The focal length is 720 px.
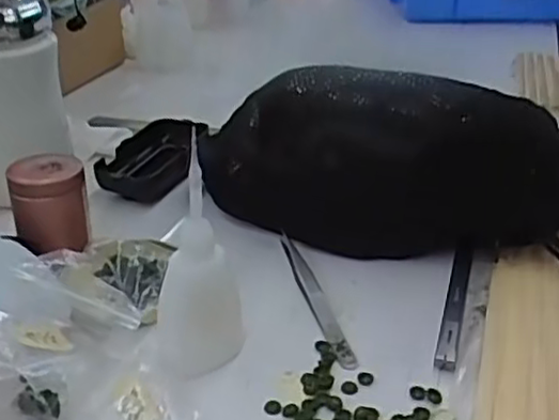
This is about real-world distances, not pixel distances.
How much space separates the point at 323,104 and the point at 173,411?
0.23m

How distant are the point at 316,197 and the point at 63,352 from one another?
202 millimetres

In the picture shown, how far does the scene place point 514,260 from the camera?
0.46 metres

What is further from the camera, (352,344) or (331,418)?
(352,344)

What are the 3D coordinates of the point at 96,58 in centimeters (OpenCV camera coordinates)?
(-21.4, -17.7, 84.2)

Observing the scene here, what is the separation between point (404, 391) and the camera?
0.36 meters

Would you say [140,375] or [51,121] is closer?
[140,375]

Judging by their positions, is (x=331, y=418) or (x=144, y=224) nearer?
(x=331, y=418)

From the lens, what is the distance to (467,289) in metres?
0.44

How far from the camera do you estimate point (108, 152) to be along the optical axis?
0.60 m

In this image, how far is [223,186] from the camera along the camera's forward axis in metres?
0.50

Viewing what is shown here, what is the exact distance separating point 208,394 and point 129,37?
578mm

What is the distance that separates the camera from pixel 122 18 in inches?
31.90

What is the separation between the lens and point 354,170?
0.46 metres

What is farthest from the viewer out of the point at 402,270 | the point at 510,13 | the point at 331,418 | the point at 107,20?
the point at 510,13

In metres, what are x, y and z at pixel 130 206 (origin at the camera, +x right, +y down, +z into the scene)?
(-0.110, -0.002, 0.534)

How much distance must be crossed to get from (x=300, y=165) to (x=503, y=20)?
68.4 centimetres

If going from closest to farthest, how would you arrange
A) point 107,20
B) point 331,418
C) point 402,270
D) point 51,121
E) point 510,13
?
point 331,418
point 402,270
point 51,121
point 107,20
point 510,13

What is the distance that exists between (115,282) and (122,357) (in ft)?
0.15

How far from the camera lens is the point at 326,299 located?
42.3cm

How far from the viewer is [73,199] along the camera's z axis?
1.446 feet

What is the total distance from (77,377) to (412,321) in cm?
18.3

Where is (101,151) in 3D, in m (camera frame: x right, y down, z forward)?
(-0.149, -0.049, 0.603)
